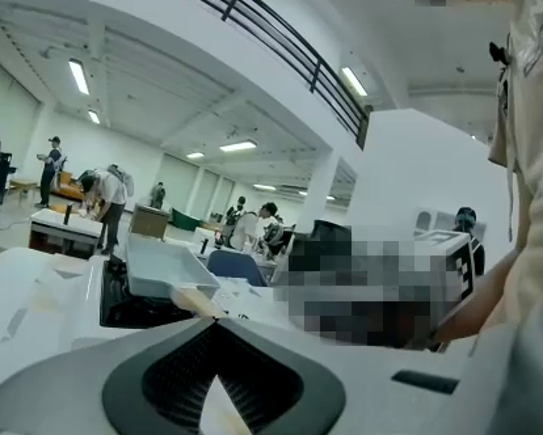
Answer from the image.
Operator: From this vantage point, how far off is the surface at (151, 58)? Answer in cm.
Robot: 184.5
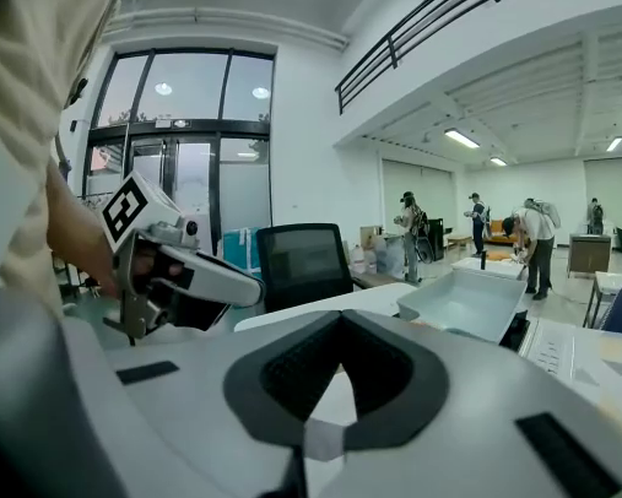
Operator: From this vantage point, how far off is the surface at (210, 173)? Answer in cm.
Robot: 285.3
